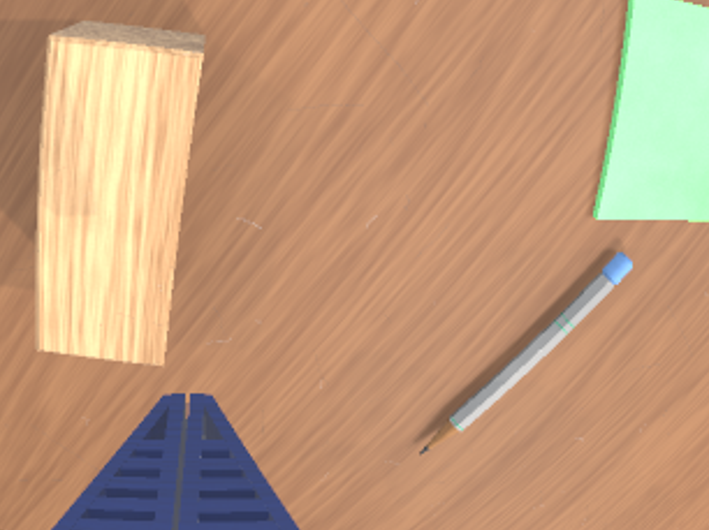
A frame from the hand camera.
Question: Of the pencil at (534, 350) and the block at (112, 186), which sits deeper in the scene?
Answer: pencil

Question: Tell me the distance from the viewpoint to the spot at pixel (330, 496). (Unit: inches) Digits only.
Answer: 10.4

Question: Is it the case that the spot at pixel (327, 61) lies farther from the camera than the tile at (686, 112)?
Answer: No.

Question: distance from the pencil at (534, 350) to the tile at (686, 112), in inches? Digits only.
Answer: 4.3

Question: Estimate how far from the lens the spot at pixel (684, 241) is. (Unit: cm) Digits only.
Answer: 24.4

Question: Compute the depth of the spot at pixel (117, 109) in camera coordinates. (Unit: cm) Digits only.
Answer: 13.1

